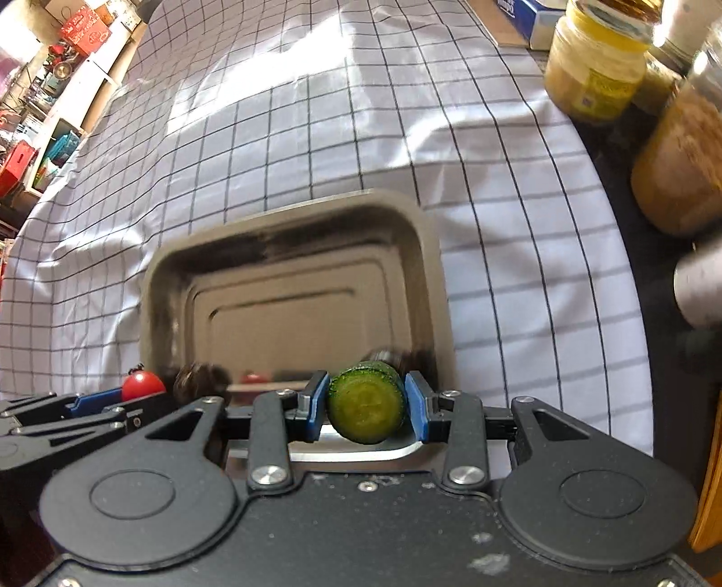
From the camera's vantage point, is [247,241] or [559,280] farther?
[247,241]

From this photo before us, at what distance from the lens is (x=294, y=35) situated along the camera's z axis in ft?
1.10

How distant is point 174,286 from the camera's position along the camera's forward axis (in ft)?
0.90

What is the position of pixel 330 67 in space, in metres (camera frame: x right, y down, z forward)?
(-0.041, -0.239, 0.293)

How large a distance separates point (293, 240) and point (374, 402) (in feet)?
0.55

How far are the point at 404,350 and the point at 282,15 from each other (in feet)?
1.62

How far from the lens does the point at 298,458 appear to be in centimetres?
20.2

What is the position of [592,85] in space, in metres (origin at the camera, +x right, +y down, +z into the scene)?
(0.183, -0.173, 0.190)

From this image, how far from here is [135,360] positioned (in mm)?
285

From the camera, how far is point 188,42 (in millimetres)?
409

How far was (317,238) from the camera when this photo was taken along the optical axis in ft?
0.82

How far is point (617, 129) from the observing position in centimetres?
22.9

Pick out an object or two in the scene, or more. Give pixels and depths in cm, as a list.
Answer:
- tomato (142, 386): 17.5 cm

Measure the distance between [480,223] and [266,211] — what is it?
0.562 feet

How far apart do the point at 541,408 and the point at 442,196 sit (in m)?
0.20

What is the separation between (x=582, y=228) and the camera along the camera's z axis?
8.82 inches

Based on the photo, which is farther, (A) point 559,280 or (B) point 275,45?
(B) point 275,45

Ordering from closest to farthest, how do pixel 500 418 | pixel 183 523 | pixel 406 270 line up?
pixel 183 523 → pixel 500 418 → pixel 406 270
